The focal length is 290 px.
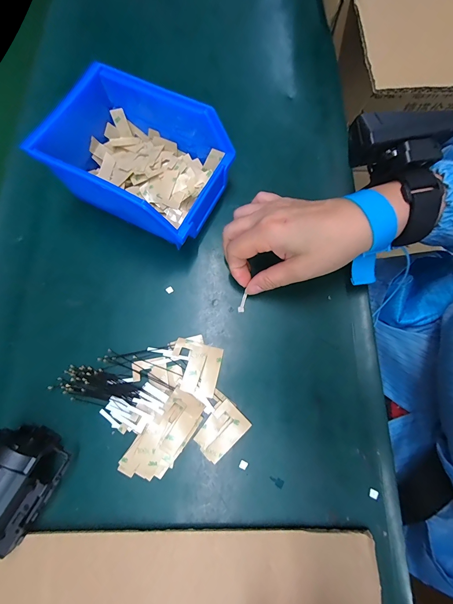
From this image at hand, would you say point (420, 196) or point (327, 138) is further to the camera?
point (327, 138)

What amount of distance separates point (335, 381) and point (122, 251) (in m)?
0.231

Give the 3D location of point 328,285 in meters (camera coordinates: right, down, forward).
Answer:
(0.095, -0.016, 0.268)

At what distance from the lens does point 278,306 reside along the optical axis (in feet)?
0.869

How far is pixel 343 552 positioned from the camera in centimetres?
20.4

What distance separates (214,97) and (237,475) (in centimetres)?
39.2

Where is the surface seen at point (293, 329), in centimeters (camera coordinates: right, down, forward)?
(6.1, 2.5, 26.1)

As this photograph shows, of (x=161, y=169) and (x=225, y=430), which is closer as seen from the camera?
(x=225, y=430)

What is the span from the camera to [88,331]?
0.258 metres

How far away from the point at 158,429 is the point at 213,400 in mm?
48

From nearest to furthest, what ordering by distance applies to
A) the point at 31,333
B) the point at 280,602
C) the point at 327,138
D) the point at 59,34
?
the point at 280,602, the point at 31,333, the point at 327,138, the point at 59,34

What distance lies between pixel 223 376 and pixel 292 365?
6.2 cm

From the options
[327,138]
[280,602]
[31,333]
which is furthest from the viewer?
[327,138]

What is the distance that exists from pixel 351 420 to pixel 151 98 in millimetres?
328

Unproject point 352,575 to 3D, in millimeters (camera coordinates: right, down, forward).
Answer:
(89, 193, 202)

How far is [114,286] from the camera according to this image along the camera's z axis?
0.886ft

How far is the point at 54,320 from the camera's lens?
0.851ft

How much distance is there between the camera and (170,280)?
0.271m

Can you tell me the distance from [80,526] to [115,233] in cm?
24.4

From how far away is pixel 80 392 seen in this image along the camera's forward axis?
0.239m

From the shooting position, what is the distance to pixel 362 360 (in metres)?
0.249

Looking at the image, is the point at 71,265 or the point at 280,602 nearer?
the point at 280,602

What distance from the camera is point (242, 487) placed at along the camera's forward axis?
0.731 feet
